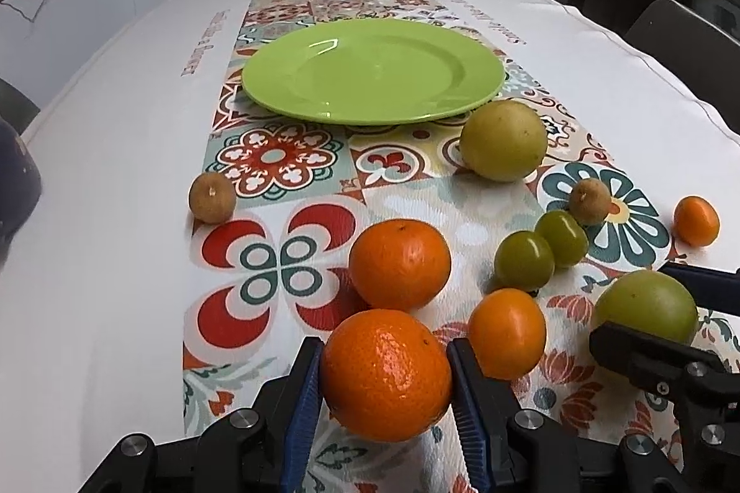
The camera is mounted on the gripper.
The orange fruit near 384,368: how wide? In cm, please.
Roughly 3.7 centimeters
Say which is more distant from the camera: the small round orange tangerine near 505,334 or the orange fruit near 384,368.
The small round orange tangerine
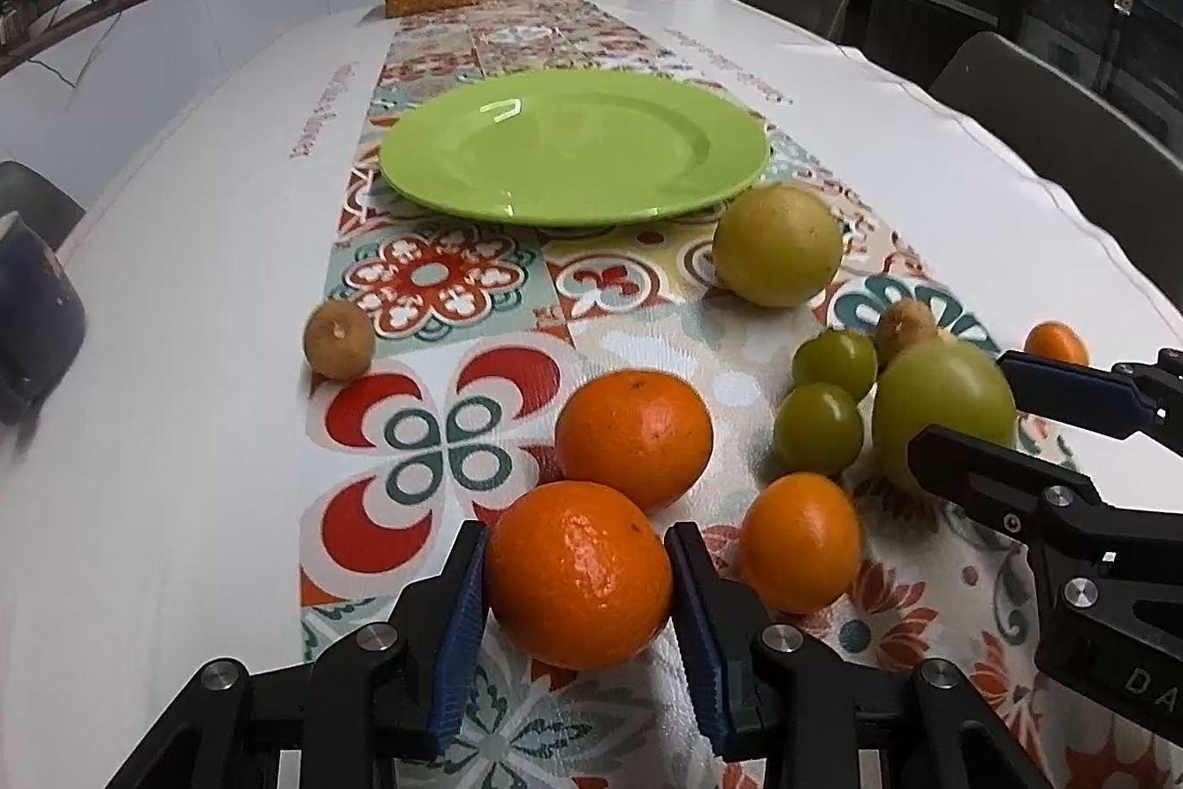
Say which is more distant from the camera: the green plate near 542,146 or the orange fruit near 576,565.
The green plate
